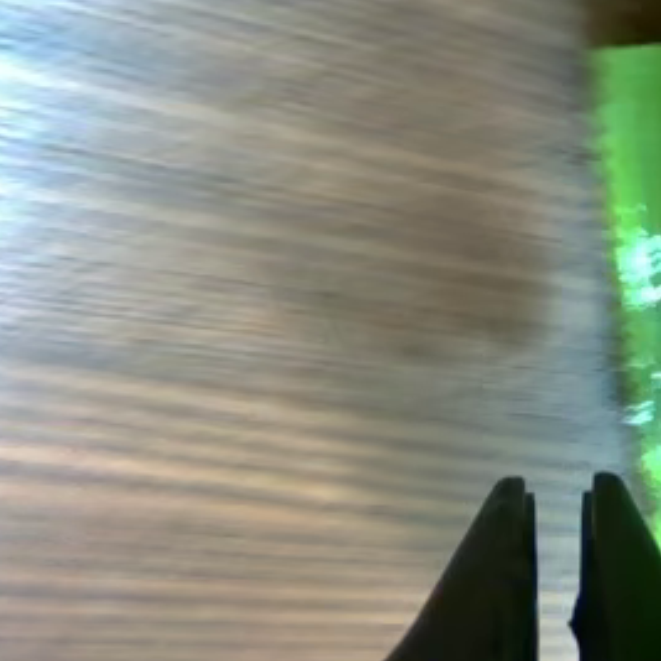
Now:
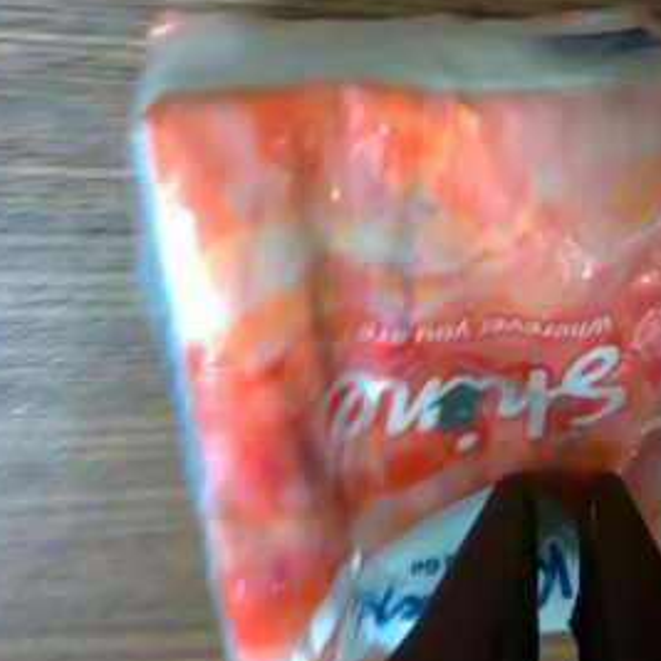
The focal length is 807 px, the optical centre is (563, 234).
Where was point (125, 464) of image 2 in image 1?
[357, 203]
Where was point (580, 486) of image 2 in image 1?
moved
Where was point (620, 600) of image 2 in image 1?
on the gripper
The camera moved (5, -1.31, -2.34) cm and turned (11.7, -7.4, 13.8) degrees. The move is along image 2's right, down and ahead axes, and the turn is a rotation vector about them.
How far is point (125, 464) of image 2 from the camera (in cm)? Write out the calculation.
In image 1: (357, 203)
Lens distortion: small
With the camera's turn undone = (357, 203) rotated by (-11.7, 7.4, -13.8) degrees = (480, 404)
Parallax in x = 480 - 125 = 355 px
Pixels from centre = 480 - 563 = -83 px
Depth = (focal length * move right - pixels from centre * move ahead) / parallax = (807 * 5 - (-83) * (-2.34)) / 355 = (4035 - 194.22) / 355 = 3840.78 / 355 = 10.8 cm
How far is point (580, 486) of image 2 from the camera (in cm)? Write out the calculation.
In image 1: it moved, so can't triangulate
Estimated depth ≈ 9.0 cm
